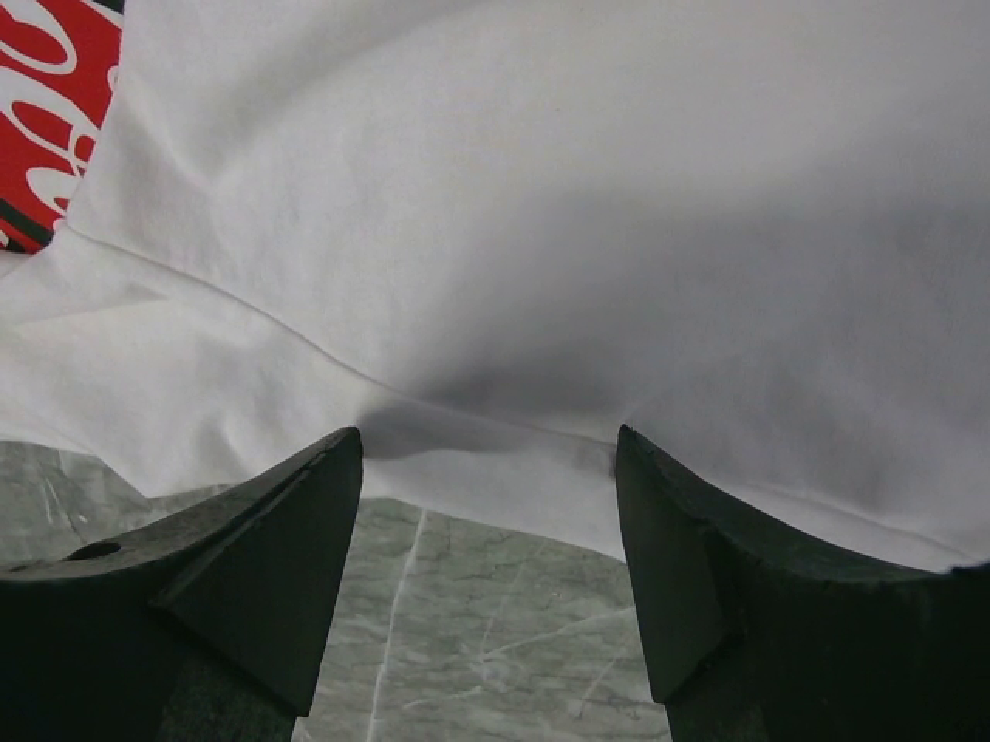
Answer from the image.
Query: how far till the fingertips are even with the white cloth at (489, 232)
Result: 3.1 cm
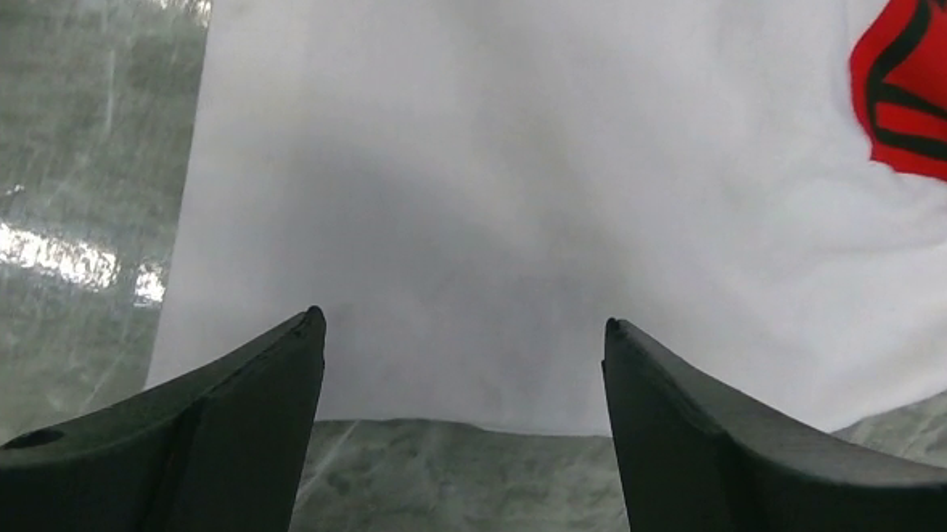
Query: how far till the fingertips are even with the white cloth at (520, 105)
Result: 7.5 cm
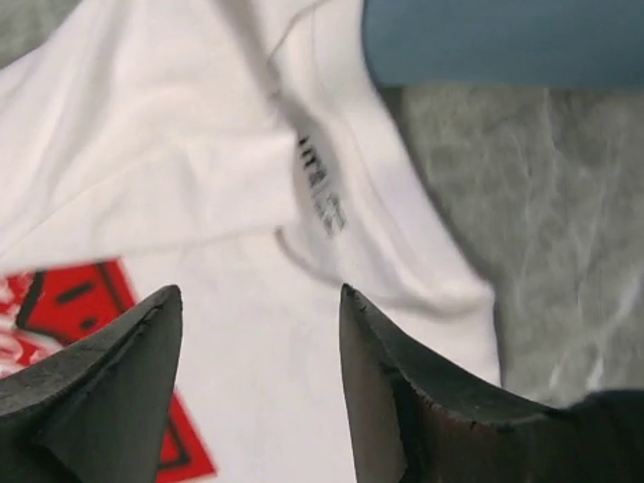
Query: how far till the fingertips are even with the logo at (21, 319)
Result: 8.9 cm
